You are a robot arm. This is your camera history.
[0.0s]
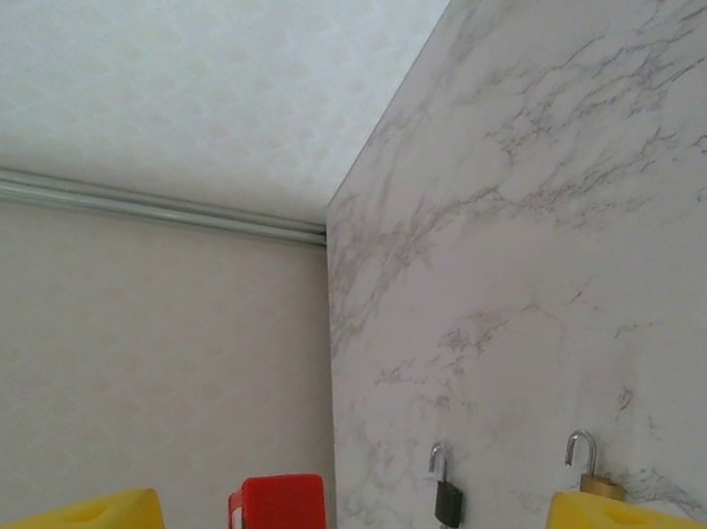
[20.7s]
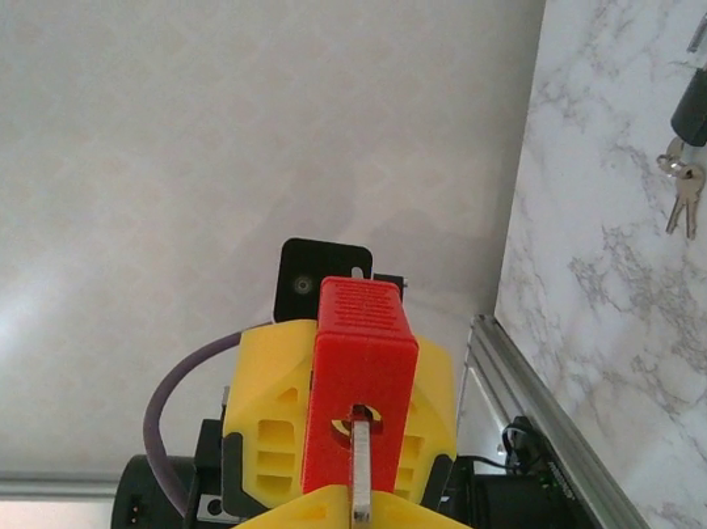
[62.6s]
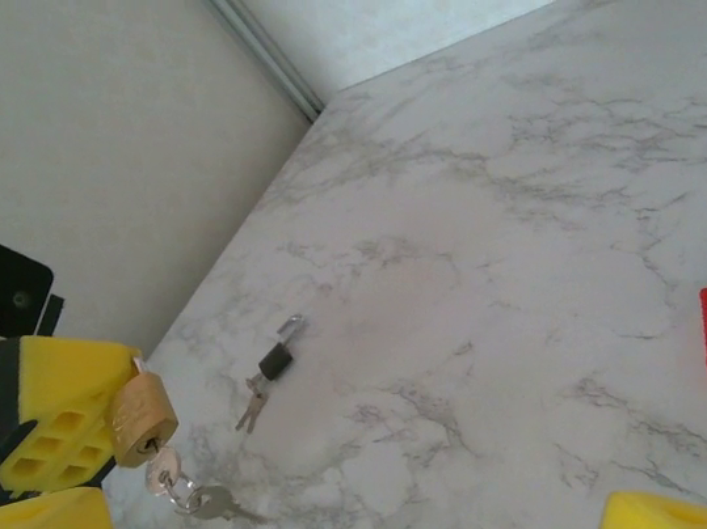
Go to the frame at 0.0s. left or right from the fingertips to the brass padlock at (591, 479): Right
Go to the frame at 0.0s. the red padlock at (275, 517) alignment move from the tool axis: Left by 19 mm, then down by 25 mm
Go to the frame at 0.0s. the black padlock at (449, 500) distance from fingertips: 344 mm
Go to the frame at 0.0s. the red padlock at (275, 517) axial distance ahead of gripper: 24 mm
